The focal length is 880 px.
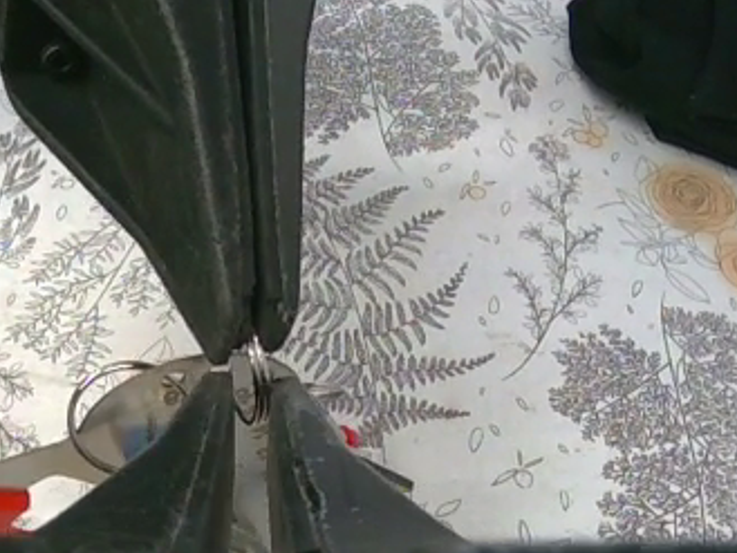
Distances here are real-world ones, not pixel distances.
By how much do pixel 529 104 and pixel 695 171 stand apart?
0.257 feet

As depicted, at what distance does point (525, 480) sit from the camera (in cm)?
31.3

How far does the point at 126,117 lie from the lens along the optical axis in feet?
0.491

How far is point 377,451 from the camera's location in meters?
0.313

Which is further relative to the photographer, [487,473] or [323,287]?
[323,287]

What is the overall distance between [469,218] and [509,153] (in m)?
0.044

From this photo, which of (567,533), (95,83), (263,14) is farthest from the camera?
(567,533)

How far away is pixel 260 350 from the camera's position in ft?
0.446

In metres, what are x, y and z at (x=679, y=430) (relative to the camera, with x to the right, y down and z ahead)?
(0.111, 0.056, 0.330)

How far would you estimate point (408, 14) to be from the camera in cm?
45.7

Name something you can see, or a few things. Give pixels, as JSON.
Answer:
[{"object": "silver key", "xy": [34, 462]}, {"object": "small metal keyring", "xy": [249, 386]}]

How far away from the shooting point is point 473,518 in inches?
11.90

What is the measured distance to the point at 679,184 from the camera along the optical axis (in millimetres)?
402

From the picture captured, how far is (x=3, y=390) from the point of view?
0.311 meters

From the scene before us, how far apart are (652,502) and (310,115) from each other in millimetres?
219

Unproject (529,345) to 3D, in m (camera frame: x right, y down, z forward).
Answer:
(0.060, 0.027, 0.345)

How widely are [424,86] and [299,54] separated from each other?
29.9cm

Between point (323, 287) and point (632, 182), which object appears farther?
point (632, 182)
